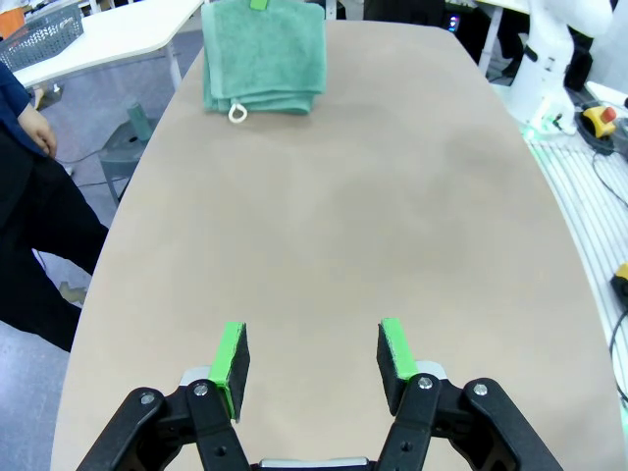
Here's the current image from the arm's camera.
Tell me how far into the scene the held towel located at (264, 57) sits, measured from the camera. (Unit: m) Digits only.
0.47

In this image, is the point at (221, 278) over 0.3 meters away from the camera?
yes

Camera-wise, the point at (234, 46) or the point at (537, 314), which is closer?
point at (537, 314)

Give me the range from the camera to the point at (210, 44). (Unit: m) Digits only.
0.45

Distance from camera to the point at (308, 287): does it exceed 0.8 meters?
no

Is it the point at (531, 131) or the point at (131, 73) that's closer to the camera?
point at (531, 131)

